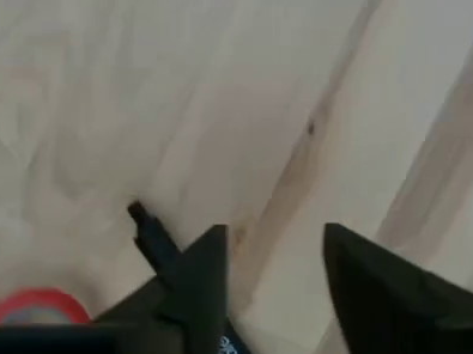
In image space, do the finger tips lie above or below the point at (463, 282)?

In the picture, the finger tips are above the point at (463, 282).

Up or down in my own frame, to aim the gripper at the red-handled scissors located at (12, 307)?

Shift down.

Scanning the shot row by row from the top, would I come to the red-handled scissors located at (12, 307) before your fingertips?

No.

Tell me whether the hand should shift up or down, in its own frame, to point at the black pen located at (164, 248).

You'd move down.

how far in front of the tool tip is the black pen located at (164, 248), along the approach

Around 3.7 cm to go.

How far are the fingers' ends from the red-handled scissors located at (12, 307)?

About 11.3 cm straight-line.

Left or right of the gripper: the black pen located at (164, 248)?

That's left.

